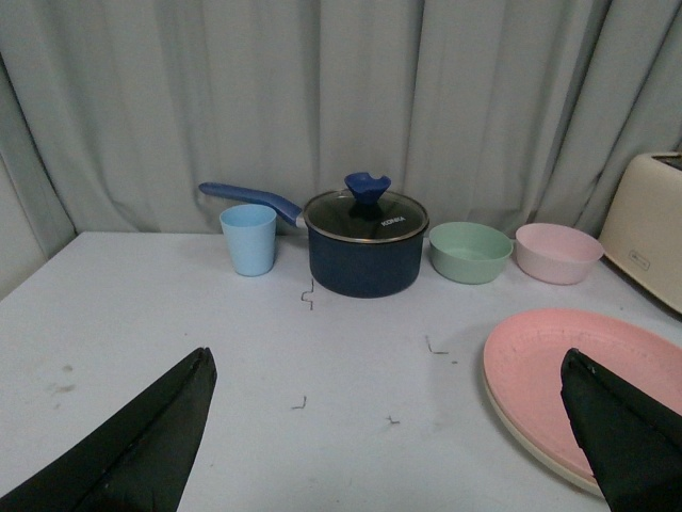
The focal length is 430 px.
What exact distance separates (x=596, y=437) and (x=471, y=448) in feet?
1.037

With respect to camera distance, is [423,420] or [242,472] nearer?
[242,472]

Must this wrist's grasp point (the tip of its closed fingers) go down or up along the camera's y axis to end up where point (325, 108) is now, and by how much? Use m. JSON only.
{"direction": "up", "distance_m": 0.227}

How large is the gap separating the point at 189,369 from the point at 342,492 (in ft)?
0.979

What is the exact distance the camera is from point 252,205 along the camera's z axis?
60.9 cm

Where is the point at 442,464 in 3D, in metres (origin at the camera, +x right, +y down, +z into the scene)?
(0.087, 0.171, 0.359)

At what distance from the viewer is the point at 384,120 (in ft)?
1.901

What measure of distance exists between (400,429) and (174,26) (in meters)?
0.533

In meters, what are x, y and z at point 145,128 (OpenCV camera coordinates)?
(-0.270, -0.185, 0.584)

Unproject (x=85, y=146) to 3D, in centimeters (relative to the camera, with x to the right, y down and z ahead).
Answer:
(-36.4, -16.5, 60.2)

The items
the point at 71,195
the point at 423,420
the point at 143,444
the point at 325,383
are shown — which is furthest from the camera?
the point at 71,195

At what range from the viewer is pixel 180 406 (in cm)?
8.3

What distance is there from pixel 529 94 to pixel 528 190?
14.1 cm

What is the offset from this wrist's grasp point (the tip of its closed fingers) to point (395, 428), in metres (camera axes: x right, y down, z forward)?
(0.042, 0.131, 0.289)

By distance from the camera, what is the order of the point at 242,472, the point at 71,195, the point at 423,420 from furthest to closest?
the point at 71,195 > the point at 423,420 > the point at 242,472

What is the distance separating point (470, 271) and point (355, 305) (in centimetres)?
16.9

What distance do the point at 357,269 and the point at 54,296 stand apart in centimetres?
40.6

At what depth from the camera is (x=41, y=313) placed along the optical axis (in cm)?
53.4

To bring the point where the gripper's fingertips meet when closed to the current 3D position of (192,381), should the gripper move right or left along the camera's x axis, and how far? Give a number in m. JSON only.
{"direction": "left", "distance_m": 0.039}

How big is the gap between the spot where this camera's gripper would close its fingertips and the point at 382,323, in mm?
428

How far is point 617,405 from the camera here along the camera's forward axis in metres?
0.082

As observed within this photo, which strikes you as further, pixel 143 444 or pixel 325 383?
pixel 325 383

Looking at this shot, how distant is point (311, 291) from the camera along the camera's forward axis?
0.582 metres

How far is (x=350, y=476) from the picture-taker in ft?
1.149

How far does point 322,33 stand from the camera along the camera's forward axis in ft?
1.689

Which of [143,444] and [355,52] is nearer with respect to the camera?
[143,444]

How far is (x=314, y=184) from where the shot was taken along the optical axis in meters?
0.638
